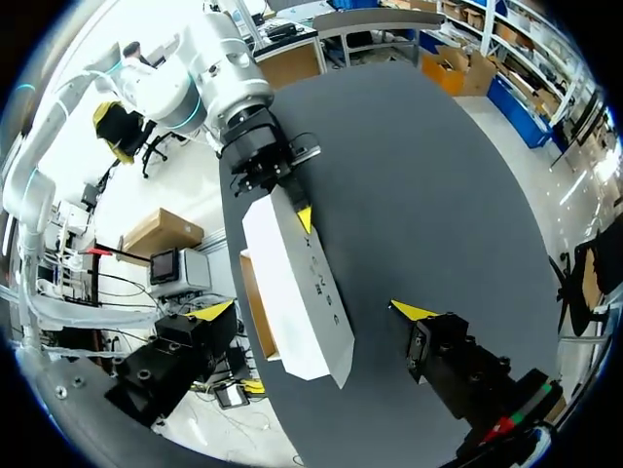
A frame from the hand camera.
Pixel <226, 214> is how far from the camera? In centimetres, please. Somewhere near 43.1cm.
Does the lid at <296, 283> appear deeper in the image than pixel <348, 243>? no
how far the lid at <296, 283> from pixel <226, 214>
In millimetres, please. roughly 322mm
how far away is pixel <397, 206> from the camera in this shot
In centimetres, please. The camera is 35.6cm from pixel <397, 206>.
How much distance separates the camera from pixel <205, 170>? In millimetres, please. 1568mm, roughly.
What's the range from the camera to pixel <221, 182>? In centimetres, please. Close to 46.5cm.
